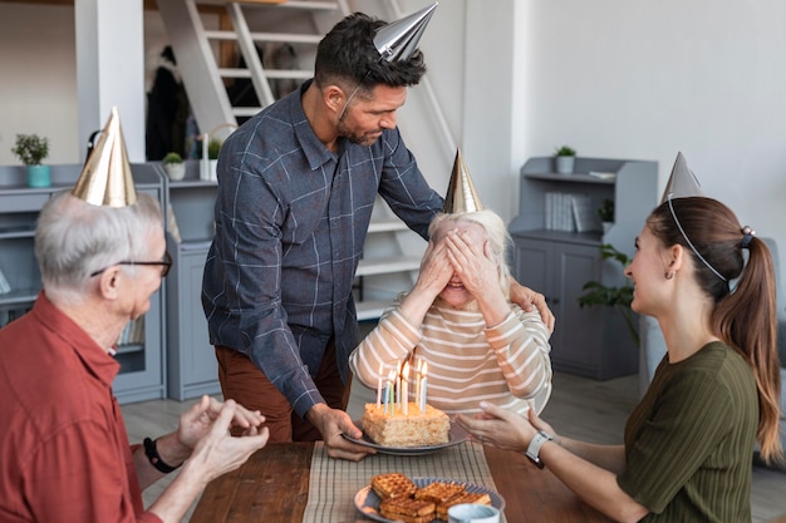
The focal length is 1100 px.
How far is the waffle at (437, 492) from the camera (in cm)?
191.6
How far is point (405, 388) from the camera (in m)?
2.327
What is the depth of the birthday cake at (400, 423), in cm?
223.6
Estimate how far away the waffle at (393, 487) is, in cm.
195.9
